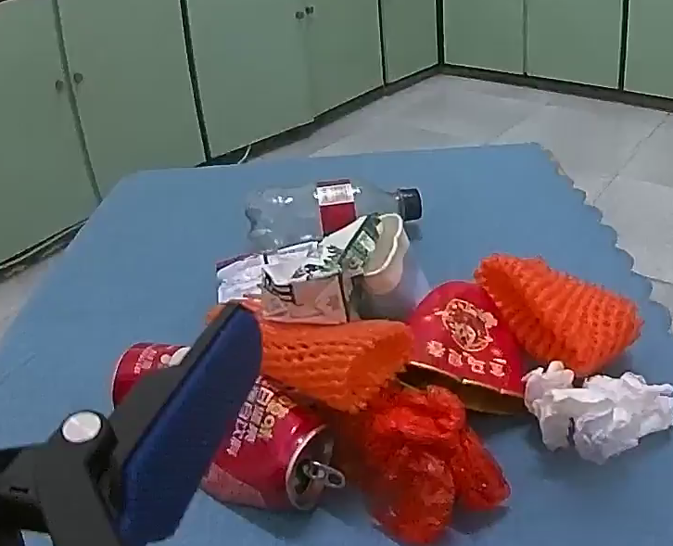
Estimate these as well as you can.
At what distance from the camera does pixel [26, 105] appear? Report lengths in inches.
Roughly 54.9in from the viewpoint.
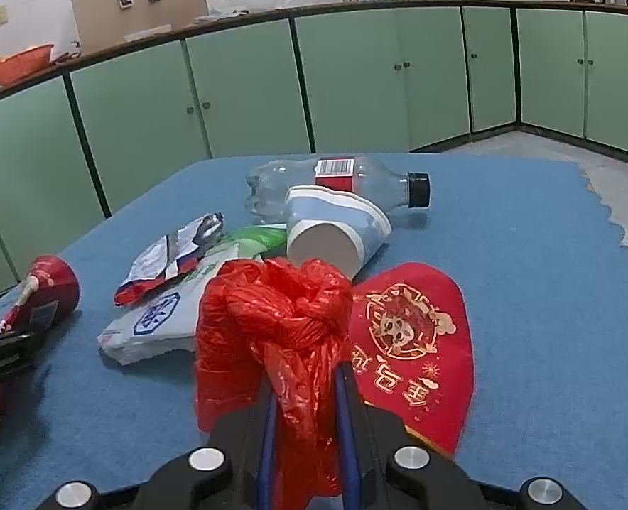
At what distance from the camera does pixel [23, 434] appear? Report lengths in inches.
Roughly 8.2in from the viewpoint.
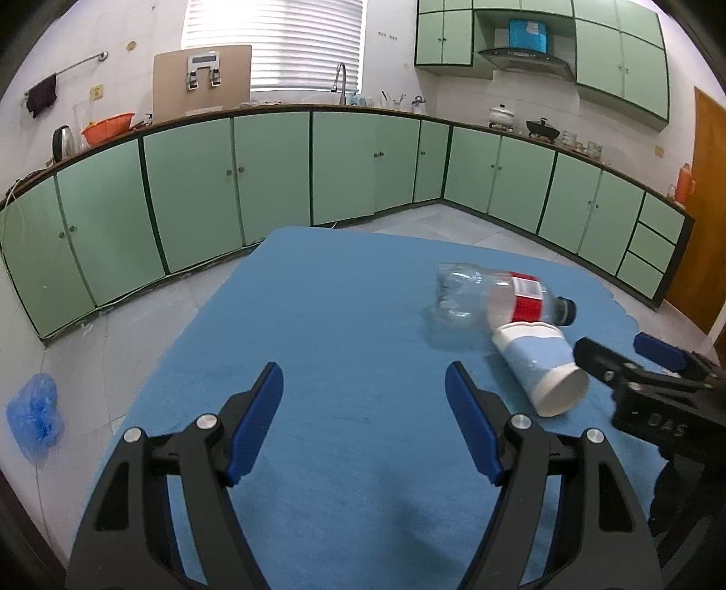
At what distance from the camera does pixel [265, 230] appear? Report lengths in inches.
Roughly 55.5in from the viewpoint.
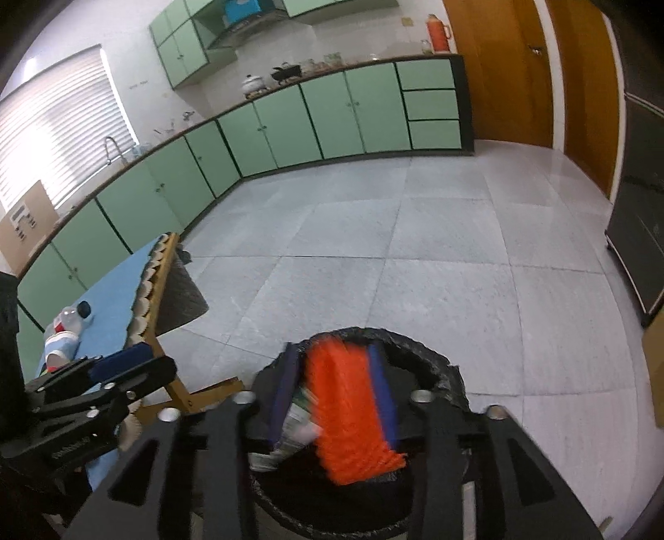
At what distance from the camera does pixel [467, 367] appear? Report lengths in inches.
Roughly 23.2in from the viewpoint.
